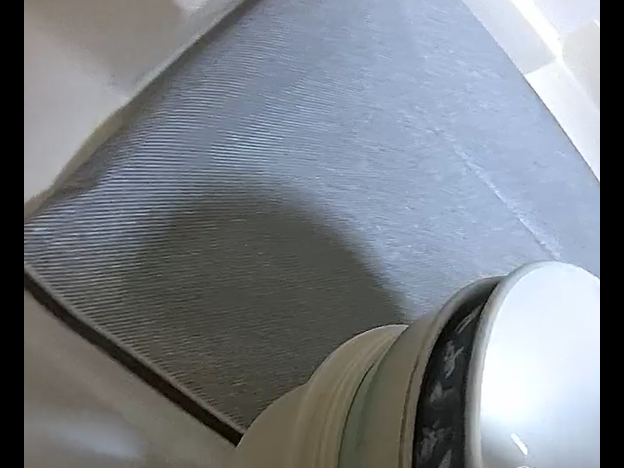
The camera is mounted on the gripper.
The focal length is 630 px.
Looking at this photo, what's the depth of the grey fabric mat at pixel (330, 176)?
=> 0.242 m.
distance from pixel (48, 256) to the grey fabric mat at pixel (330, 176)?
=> 0.111 m.
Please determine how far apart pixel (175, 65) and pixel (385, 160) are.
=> 0.097 m.
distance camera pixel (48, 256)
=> 0.169 m.
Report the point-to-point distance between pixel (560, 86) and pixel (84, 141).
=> 0.398 m.
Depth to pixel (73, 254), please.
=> 0.174 m.
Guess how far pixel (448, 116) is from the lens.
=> 0.313 m.
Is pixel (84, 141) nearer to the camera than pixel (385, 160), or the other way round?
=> Pixel (84, 141).
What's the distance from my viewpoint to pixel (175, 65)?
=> 0.216 m.
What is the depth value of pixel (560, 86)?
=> 0.473 m.
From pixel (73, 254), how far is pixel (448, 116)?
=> 0.204 m.
